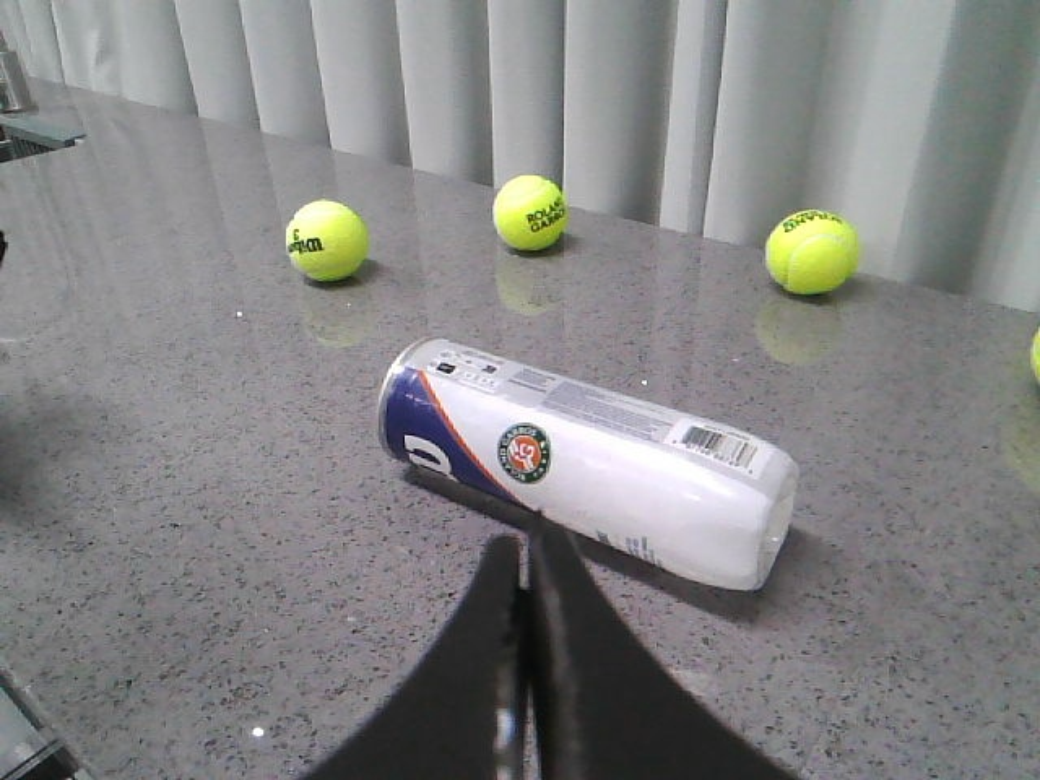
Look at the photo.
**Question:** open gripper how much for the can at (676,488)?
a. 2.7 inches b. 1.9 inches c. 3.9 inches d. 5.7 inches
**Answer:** a

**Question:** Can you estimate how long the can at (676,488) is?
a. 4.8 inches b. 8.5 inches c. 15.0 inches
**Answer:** b

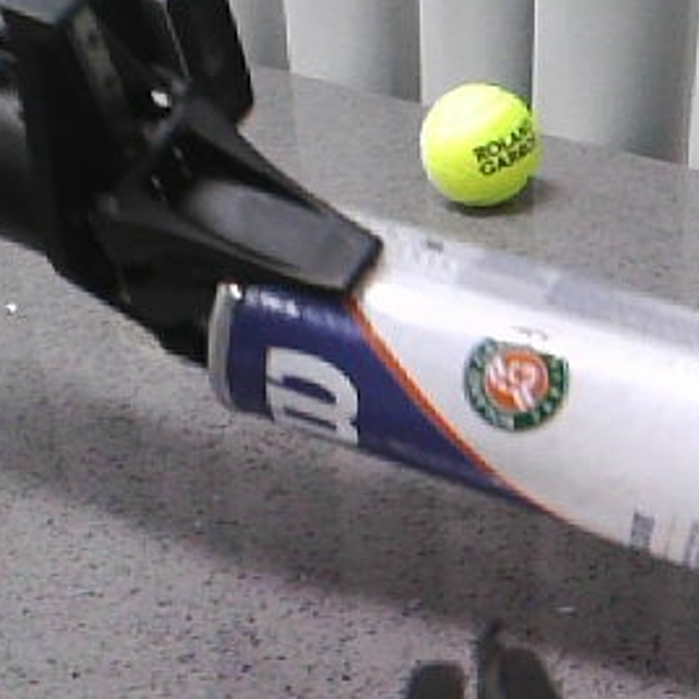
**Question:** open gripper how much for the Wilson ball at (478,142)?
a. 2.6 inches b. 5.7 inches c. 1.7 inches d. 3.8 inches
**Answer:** a

